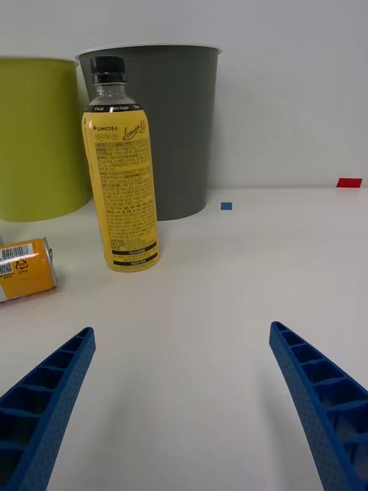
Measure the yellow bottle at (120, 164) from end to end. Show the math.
Actual span ~ 20.3 cm
Endpoints: (105, 56), (135, 270)
Span in the image = sqrt((135 - 105)**2 + (270 - 56)**2) = 216 px
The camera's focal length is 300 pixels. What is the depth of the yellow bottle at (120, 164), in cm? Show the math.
Depth = focal length * actual span / span in the image = 300 * 20.3 / 216 = 28.2 cm
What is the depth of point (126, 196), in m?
0.289
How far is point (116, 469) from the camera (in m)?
0.158
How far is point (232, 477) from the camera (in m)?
0.153
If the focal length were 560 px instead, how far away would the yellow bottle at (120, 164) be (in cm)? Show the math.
Depth = focal length * actual span / span in the image = 560 * 20.3 / 216 = 52.6 cm
